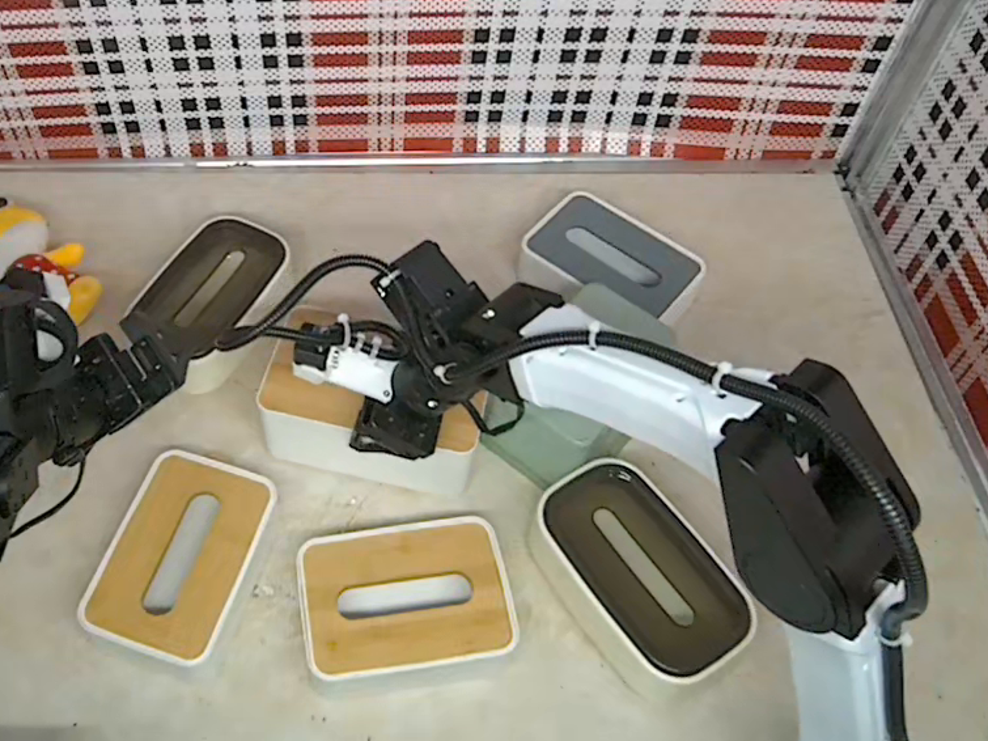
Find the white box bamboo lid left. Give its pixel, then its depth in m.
(169, 583), 0.886 m
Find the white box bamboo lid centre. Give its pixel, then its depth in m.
(439, 592), 0.862 m
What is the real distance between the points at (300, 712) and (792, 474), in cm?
49.9
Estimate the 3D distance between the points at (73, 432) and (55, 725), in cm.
32.0
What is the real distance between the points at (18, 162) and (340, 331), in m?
0.68
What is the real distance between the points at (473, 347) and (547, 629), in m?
0.33
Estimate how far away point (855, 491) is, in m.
0.56
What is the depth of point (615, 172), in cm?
130.6
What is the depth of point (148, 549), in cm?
85.7
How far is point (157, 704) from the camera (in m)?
0.82
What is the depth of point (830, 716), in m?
0.60
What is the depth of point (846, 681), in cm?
56.9
